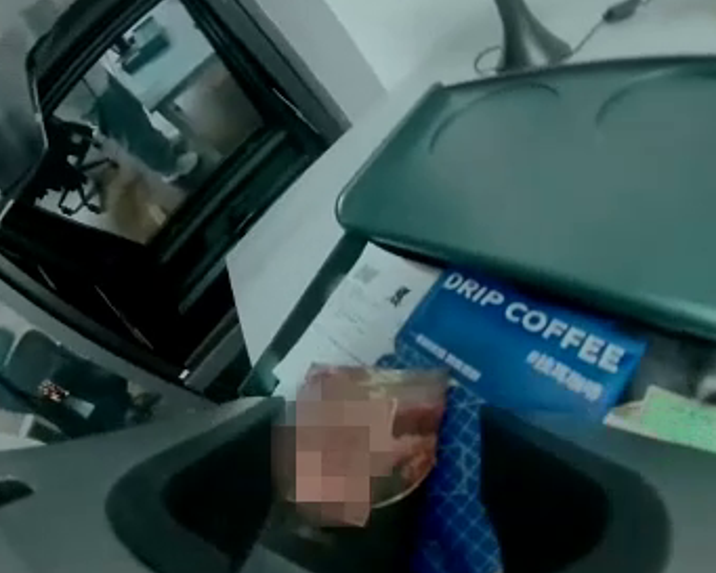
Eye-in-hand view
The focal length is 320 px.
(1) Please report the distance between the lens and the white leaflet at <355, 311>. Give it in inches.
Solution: I'd say 6.8 inches.
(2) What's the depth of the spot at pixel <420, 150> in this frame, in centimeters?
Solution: I'd say 18.5 centimeters.
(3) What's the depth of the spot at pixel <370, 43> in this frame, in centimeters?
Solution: 45.3 centimeters from the camera.
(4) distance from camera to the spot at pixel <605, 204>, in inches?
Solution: 3.6 inches or so.
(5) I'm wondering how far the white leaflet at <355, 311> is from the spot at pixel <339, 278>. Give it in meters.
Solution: Best guess: 0.031 meters.
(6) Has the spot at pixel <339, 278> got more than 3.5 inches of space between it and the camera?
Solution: yes
